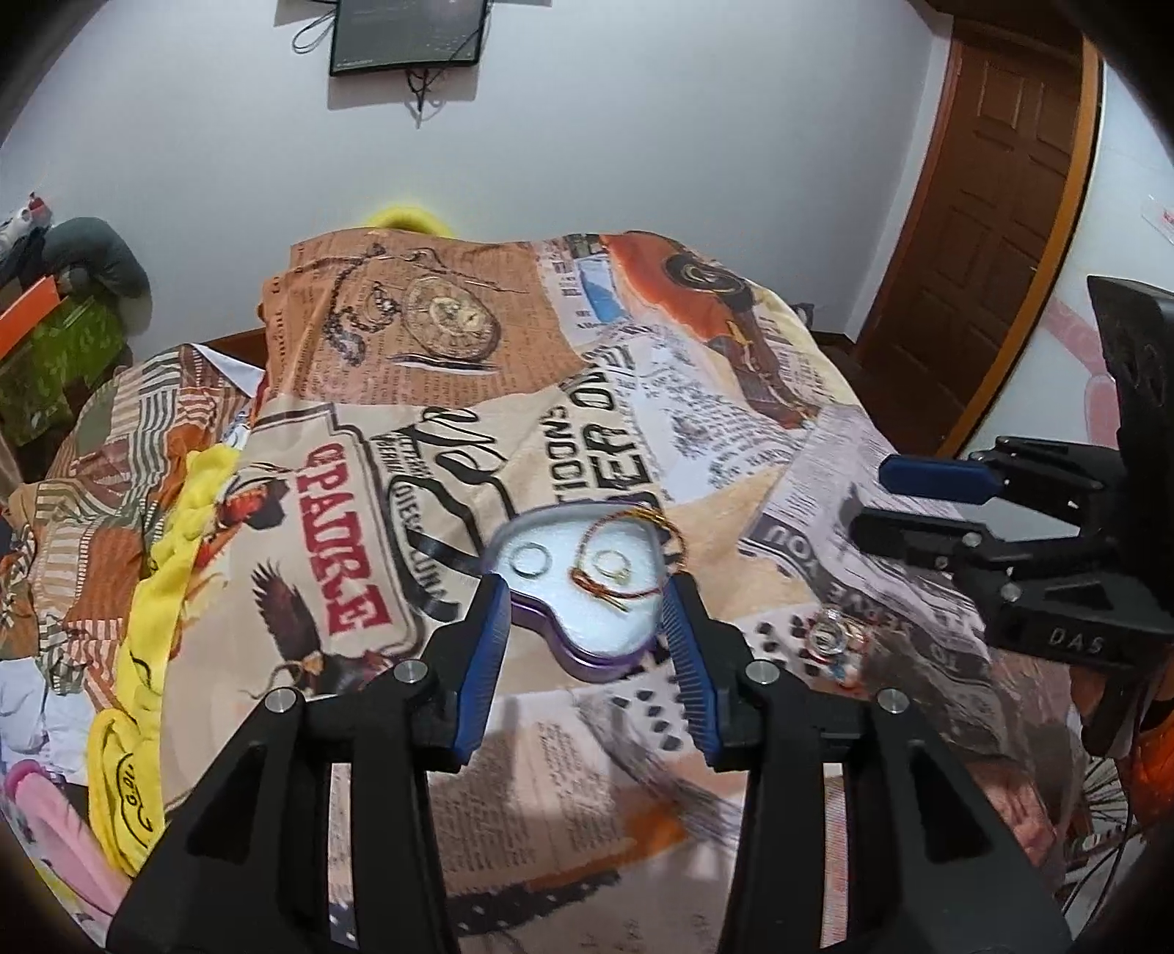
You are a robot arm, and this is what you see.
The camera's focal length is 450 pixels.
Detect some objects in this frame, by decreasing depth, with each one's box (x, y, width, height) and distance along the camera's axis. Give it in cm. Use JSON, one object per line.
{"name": "patterned blanket", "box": [0, 230, 1082, 724], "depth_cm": 44.0}
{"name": "purple heart-shaped box", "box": [481, 502, 186, 181], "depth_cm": 21.6}
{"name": "silver ring", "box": [806, 608, 43, 55], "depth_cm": 21.6}

